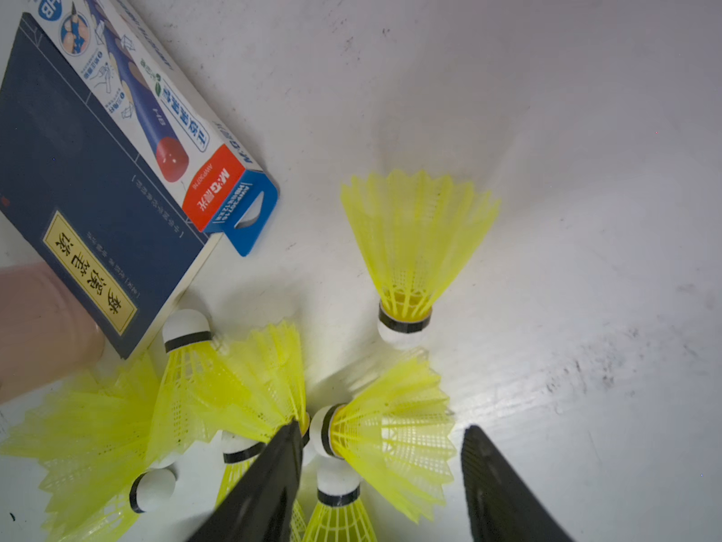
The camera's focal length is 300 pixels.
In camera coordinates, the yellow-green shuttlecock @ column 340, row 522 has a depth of 17.6 centimetres.
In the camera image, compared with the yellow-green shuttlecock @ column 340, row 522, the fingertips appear higher.
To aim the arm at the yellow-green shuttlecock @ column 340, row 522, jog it 1.9 centimetres to the left and 11.3 centimetres down.
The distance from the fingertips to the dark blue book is 26.7 centimetres.
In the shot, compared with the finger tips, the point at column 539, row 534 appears lower.
